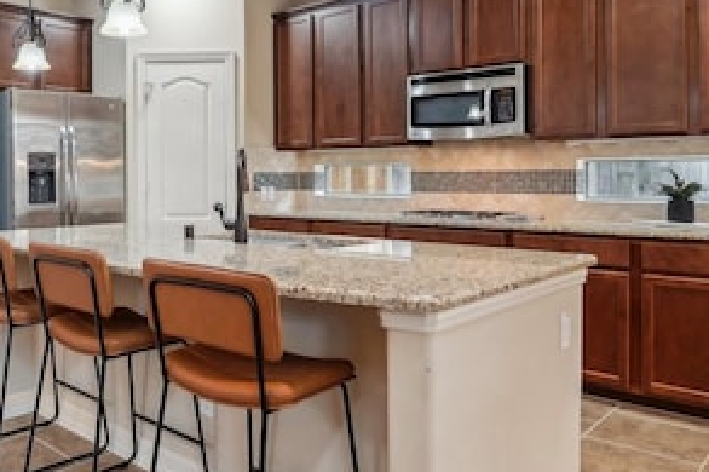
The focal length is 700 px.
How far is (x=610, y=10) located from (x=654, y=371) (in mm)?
1874

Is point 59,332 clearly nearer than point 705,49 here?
Yes

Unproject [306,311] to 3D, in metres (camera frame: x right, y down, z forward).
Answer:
(-0.16, 0.23, 2.19)

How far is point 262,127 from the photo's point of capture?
540 cm

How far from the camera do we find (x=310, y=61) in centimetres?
521

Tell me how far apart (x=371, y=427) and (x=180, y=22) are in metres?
3.97

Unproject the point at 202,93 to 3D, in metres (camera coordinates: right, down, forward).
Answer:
(-1.18, -1.10, 5.16)

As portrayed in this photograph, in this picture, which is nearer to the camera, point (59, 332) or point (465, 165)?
point (59, 332)

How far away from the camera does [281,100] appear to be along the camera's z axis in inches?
212

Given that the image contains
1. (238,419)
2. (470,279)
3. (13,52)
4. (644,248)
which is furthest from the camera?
(13,52)

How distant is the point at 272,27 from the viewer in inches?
213

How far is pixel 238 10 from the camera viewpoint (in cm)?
515

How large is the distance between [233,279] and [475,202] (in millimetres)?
3492

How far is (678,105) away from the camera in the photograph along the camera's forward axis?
3949mm

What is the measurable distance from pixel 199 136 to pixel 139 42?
881mm

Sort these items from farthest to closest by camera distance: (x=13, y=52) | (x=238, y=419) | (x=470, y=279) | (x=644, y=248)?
1. (x=13, y=52)
2. (x=644, y=248)
3. (x=238, y=419)
4. (x=470, y=279)

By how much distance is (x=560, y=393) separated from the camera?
8.07 ft

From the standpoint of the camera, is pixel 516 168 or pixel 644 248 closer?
pixel 644 248

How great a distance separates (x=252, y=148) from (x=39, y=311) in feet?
9.85

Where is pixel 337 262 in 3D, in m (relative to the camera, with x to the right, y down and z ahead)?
(-0.07, 0.08, 2.21)

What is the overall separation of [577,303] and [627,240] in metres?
1.37

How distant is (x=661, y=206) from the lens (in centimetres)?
438

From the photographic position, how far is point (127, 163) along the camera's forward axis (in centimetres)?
519
